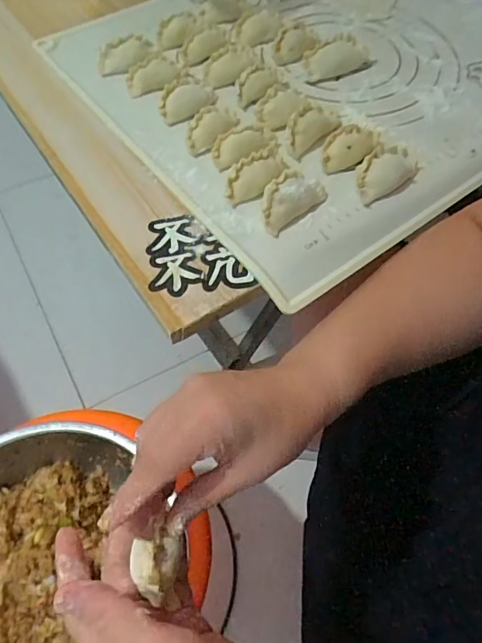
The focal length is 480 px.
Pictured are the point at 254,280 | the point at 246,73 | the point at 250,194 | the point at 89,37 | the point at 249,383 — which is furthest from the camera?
the point at 89,37

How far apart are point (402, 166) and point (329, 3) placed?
10.90 inches

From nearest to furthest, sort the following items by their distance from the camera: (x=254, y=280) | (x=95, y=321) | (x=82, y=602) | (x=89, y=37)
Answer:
1. (x=82, y=602)
2. (x=254, y=280)
3. (x=89, y=37)
4. (x=95, y=321)

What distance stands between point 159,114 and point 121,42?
107 mm

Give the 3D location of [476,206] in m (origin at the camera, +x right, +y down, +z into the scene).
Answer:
(0.181, -0.088, 0.368)

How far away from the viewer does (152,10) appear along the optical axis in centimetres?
52.1

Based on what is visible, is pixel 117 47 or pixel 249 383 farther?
pixel 117 47

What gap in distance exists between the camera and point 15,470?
0.451 metres

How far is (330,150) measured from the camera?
381 millimetres

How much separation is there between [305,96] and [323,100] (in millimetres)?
18

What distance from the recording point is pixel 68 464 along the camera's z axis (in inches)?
18.10

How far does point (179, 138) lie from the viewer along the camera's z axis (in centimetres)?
40.3

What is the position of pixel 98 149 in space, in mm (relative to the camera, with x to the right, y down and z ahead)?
(-120, -144, 401)

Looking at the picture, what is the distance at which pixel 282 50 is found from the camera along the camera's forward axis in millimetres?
458

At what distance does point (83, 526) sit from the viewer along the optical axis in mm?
439

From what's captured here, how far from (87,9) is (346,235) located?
41.5 centimetres

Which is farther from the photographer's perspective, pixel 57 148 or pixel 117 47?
pixel 117 47

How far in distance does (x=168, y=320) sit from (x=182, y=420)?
0.274 ft

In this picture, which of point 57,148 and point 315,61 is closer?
point 57,148

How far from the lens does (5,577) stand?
1.300 feet

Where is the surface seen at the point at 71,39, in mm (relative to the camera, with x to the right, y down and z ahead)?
(-170, -282, 478)

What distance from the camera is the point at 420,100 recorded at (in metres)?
0.438
